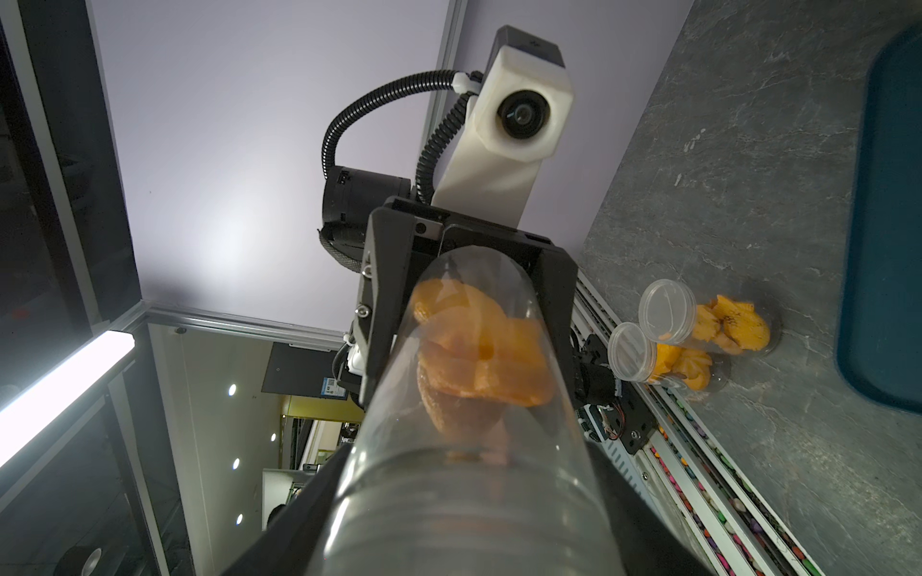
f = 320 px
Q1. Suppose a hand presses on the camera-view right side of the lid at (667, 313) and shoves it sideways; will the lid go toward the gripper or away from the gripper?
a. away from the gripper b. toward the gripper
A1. b. toward the gripper

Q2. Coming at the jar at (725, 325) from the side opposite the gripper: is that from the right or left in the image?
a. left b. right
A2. b. right

